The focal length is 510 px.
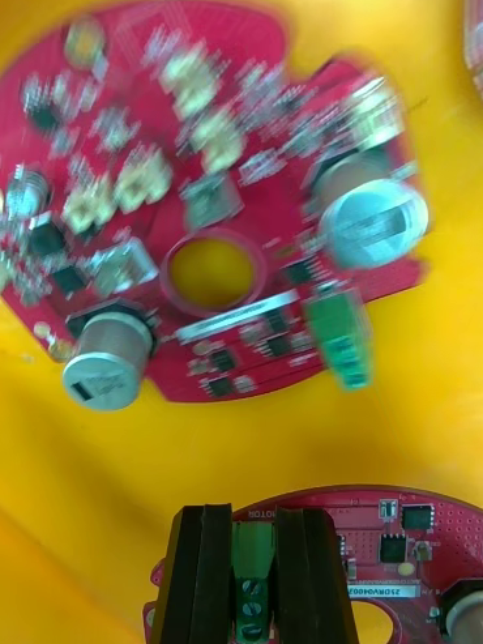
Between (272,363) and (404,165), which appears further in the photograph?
(272,363)

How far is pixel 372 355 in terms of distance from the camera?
4.96 inches

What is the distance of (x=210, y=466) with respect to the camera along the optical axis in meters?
0.15

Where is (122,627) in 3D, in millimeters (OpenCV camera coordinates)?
(-41, 104, 183)

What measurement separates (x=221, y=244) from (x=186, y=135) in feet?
0.09

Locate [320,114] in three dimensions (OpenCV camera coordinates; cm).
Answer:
(1.4, -3.7, 8.8)

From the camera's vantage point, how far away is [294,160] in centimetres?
9.4

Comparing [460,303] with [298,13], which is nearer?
[298,13]

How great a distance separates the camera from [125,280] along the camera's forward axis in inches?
4.38

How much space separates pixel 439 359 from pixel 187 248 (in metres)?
0.07

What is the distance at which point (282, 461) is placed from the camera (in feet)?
0.47

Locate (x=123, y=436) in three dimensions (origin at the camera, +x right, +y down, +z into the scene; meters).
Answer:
(-0.033, 0.031, 0.145)

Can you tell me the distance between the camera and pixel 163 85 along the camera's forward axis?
8.7 cm

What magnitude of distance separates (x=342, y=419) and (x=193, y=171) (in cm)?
7.6

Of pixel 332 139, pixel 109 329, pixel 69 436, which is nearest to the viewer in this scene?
pixel 332 139

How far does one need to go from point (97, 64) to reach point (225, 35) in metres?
0.02

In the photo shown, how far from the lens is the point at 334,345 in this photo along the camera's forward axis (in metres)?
0.11

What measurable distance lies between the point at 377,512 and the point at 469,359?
43mm

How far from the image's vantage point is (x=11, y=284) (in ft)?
0.37

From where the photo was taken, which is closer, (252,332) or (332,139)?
(332,139)

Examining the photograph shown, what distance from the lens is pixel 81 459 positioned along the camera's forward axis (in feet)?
0.49

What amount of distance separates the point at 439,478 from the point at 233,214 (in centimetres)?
9.6

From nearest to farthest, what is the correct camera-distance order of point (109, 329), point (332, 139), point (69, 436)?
point (332, 139) < point (109, 329) < point (69, 436)
